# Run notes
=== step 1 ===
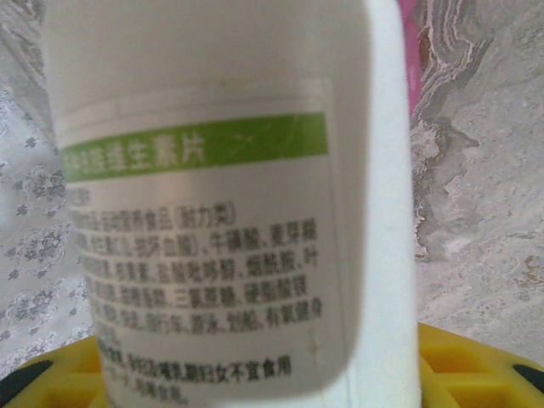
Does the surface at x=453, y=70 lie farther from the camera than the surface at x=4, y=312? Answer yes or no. no
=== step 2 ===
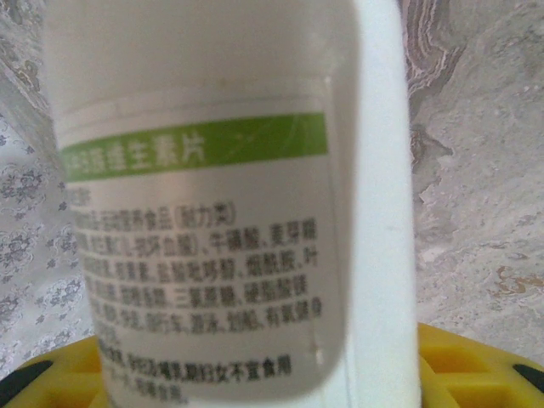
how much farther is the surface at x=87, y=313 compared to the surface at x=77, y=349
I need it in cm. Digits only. 49.4
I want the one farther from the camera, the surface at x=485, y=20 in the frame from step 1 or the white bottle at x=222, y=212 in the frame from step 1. surface at x=485, y=20 in the frame from step 1
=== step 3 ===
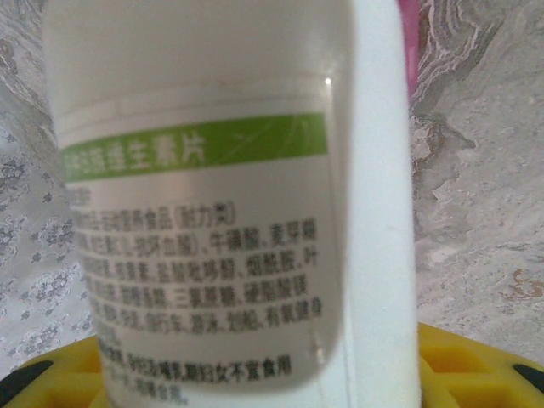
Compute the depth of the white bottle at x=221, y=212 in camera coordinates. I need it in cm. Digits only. 4.3
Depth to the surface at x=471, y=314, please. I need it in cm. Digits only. 18.9
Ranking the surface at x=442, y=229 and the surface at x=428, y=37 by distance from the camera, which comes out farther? surface at x=442, y=229
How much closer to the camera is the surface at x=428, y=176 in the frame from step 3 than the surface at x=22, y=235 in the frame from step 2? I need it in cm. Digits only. 30.6
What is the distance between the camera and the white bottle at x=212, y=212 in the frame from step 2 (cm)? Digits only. 4.3
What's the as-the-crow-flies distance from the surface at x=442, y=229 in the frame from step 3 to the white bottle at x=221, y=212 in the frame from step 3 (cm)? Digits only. 13.8
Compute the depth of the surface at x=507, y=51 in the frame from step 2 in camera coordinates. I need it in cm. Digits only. 9.7
